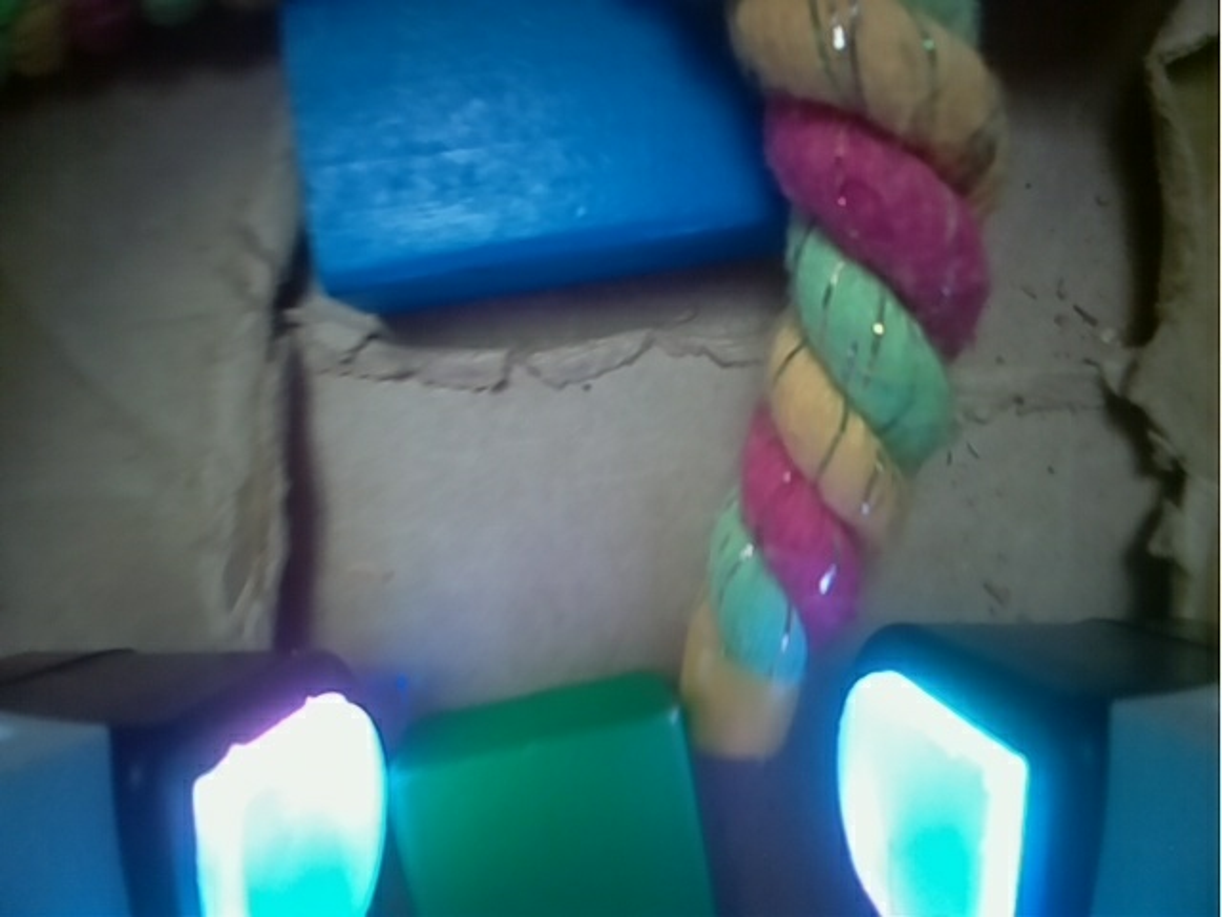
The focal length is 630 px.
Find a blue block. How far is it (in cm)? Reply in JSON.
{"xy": [516, 155], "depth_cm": 5.4}
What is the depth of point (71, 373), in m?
0.065
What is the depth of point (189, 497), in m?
0.063
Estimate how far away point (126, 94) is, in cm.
6.6
